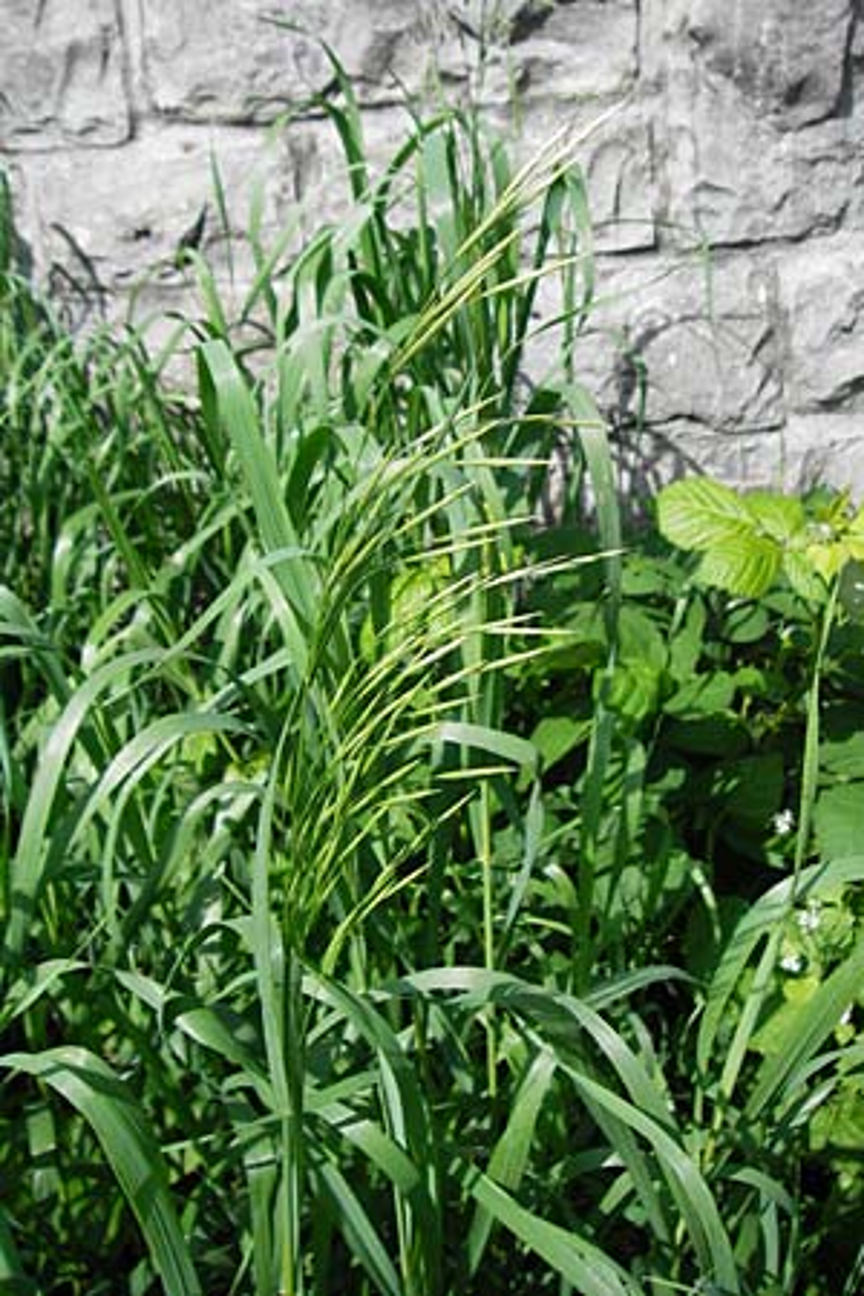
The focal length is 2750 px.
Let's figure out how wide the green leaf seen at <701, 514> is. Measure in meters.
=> ~0.07 m
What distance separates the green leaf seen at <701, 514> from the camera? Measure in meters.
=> ~2.58 m
